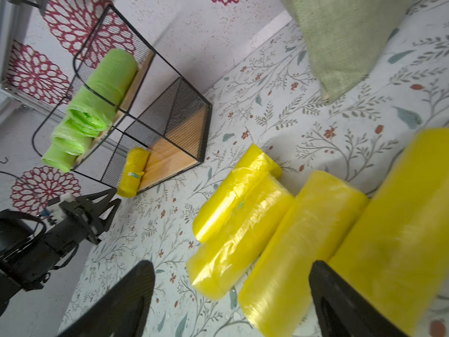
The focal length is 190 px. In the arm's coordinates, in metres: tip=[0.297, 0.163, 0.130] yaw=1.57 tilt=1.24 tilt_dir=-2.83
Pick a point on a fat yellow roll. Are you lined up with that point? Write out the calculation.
Fat yellow roll: at (254, 164)
Spot straight below the gripper: (303, 289)
Offset right in the picture ≈ -0.030 m
Offset up in the picture ≈ 0.122 m
Picture right, in the arm's axes = (cos(yaw), sin(yaw)) = (cos(1.57), sin(1.57)) = (0.001, 1.000)
Picture up, in the arm's axes = (-sin(yaw), cos(yaw)) = (-1.000, 0.001)
Move = offset right * picture right + offset up * picture up = -0.030 * (0.001, 1.000) + 0.122 * (-1.000, 0.001) = (-0.122, -0.030) m
Goal = tip + move = (0.297, 0.163) + (-0.122, -0.030) = (0.175, 0.133) m
Length of the move = sqrt((-0.122)^2 + (-0.030)^2) = 0.126 m
Lined up (within 0.02 m)? 0.126 >= 0.02, so no
